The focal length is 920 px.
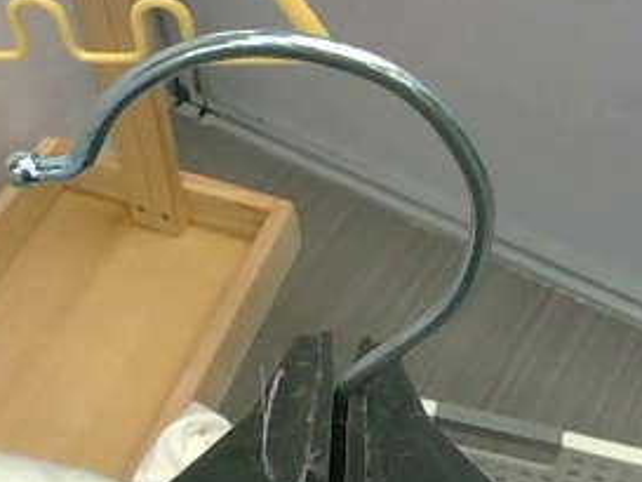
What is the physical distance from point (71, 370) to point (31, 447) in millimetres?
67

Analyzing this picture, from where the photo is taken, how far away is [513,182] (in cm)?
77.0

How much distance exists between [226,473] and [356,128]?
76.6cm

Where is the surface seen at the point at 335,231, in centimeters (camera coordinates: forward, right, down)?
(78.0, 1.2, -0.8)

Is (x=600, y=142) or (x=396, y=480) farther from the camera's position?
(x=600, y=142)

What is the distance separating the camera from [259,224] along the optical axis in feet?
2.448

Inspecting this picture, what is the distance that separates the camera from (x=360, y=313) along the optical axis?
28.56 inches

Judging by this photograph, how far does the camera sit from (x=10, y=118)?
2.543 ft

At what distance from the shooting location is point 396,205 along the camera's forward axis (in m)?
0.792

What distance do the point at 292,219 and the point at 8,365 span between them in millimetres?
246

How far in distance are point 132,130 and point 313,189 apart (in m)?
0.185

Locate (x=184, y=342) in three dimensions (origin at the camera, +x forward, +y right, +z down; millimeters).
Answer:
(713, -105, 78)

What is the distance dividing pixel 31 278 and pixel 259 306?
19.7 centimetres

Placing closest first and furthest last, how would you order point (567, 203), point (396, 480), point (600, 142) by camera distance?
point (396, 480) → point (600, 142) → point (567, 203)

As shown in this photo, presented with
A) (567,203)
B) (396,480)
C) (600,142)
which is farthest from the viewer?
(567,203)

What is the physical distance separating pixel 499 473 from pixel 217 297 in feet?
0.867

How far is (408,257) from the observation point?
0.757 metres

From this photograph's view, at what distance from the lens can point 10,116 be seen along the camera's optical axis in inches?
30.46

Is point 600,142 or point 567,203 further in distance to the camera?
point 567,203

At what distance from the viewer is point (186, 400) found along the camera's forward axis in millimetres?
633

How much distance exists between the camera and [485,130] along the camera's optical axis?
0.747 m

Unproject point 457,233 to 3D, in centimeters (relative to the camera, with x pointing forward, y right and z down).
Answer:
(76.9, 11.4, -0.6)
